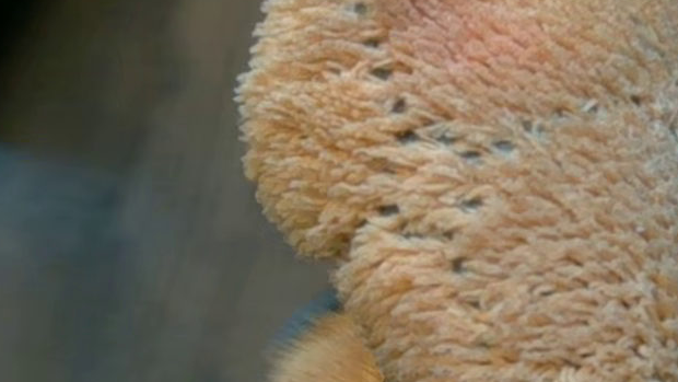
### Range to the surface at 145,107 in mm? Roughly is fine. Spell it out.
Two hundred sixty millimetres

### Range to the surface at 172,108 in mm? Roughly is fine. Spell it out.
Two hundred fifty millimetres

### Range to the surface at 202,34 in mm? Roughly is fine. Spell it out.
Two hundred forty-two millimetres

### Range to the surface at 259,367 in mm? Roughly is fine. Spell it out.
Two hundred seven millimetres

### Range to the surface at 117,377 in mm? Roughly is fine. Spell it out.
Two hundred sixty millimetres

### Range to the surface at 153,157 in mm? Roughly is fine. Spell it out.
Two hundred fifty-five millimetres

### Estimate the distance from the camera to the surface at 241,241. [mm] Roughly is fine. Spell it out.
Two hundred nineteen millimetres

